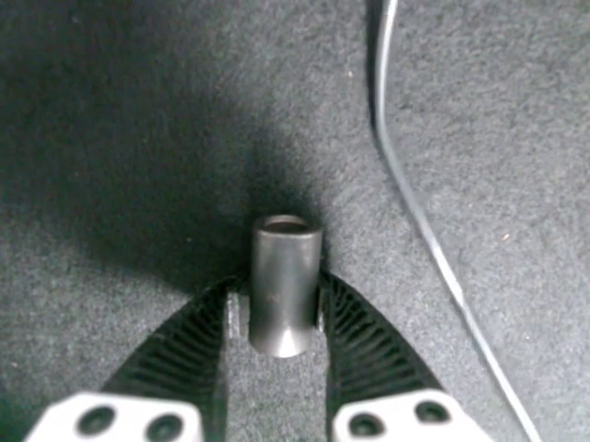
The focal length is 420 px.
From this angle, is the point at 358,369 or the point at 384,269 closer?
the point at 358,369

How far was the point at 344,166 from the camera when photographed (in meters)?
0.11

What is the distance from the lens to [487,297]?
0.13 metres

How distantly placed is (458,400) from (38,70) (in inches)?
6.13

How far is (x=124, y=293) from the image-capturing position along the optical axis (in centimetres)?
12.3

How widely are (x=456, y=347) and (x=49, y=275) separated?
4.87 inches

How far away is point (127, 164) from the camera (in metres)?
0.11

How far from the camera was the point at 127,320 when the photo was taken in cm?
12.5

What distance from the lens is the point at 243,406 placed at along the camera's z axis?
13.5 cm

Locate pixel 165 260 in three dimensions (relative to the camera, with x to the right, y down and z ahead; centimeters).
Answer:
(-3.6, 1.3, 12.0)

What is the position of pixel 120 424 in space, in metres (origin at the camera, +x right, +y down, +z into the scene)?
(-0.028, 0.035, 0.070)

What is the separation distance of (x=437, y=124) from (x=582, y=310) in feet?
0.25

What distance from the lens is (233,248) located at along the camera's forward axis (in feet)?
0.39

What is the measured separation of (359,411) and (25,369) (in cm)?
10.9

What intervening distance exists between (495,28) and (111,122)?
0.10 meters

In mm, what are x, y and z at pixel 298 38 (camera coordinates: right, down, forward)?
(2, -44, 105)

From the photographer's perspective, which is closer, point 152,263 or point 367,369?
point 367,369

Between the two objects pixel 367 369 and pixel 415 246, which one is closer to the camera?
pixel 367 369

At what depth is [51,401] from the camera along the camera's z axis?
13.2 centimetres

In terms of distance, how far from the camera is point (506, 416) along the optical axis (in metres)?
0.14

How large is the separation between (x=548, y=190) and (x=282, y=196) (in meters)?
0.07
